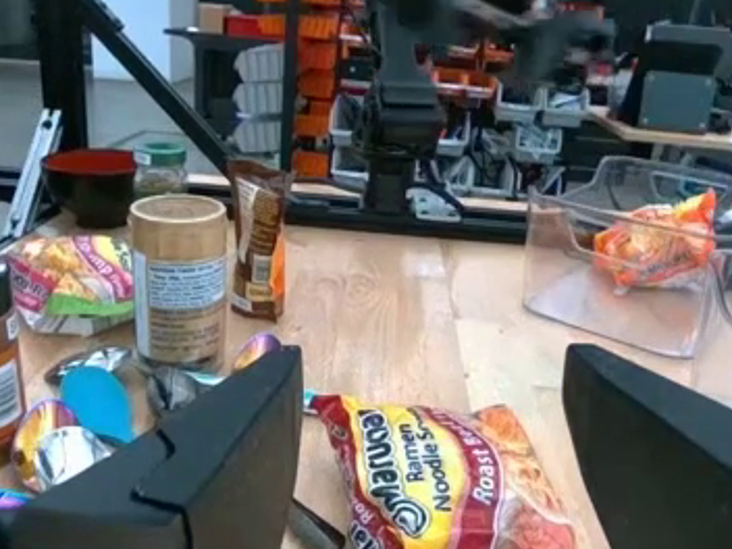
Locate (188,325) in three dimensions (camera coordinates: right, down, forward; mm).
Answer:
(-112, 32, 425)

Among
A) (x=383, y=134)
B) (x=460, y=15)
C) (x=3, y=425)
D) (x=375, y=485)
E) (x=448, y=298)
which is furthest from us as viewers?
(x=383, y=134)

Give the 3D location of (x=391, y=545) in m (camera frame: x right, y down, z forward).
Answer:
(0.011, 0.113, 0.283)

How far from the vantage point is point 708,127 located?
2565 mm

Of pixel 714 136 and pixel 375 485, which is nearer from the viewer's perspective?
pixel 375 485

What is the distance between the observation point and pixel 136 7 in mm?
4361

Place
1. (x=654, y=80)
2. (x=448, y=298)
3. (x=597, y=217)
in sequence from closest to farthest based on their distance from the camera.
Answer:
1. (x=597, y=217)
2. (x=448, y=298)
3. (x=654, y=80)

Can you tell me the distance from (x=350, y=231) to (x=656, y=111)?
2.096m

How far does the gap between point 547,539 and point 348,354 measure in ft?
0.748

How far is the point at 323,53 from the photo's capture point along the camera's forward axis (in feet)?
9.303

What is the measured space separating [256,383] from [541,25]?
1.407 ft

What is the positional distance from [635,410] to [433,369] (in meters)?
0.404

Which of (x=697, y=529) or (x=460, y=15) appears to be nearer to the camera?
(x=697, y=529)

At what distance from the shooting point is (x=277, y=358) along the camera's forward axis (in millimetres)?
99

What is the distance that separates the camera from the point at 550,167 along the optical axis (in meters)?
2.652

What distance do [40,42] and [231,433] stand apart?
0.748 metres

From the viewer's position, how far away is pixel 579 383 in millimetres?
99

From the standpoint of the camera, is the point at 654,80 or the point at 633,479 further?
the point at 654,80

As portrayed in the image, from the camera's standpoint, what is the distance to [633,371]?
0.302ft

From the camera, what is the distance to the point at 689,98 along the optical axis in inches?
95.64

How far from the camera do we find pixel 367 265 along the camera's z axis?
2.191ft

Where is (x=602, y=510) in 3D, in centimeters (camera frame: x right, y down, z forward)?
(3.2, 3.2, 9.3)

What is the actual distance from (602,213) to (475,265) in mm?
182
